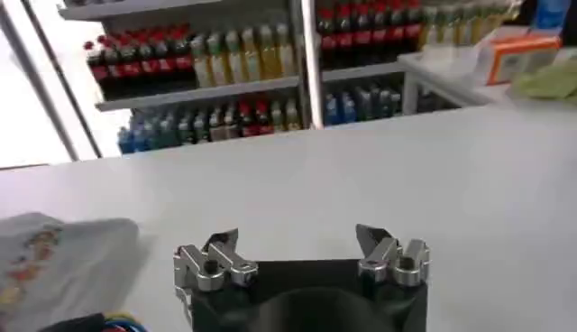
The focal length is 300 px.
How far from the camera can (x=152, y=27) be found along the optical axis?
1448mm

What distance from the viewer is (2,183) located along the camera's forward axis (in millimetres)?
551

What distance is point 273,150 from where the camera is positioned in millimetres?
541

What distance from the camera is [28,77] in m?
1.783

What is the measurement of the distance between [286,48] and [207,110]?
523 mm

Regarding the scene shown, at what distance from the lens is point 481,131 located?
51.6 centimetres

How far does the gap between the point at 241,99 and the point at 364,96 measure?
60.0 cm

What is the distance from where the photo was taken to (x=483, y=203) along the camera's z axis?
357 mm

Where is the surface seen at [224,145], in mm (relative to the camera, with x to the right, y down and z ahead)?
(-132, -50, 581)

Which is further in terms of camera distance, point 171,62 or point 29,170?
point 171,62

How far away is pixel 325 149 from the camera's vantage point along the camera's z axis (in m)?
0.522

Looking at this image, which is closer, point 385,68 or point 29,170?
point 29,170

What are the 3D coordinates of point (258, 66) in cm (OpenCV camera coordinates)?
(-14.3, -44.5, 126.2)

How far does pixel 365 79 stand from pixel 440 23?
0.393 m

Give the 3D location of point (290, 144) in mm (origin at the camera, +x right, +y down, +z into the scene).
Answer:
(-2, -49, 552)

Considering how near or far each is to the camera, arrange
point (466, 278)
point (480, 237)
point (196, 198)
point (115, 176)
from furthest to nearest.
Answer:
point (115, 176)
point (196, 198)
point (480, 237)
point (466, 278)

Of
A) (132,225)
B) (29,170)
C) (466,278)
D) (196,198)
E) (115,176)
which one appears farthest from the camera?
(29,170)

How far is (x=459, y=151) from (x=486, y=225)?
17.5 centimetres

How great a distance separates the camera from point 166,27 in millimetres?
1365

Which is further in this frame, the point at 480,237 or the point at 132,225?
the point at 132,225

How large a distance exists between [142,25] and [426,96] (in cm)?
140.7

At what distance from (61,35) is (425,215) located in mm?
2198

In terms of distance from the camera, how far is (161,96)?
1265mm
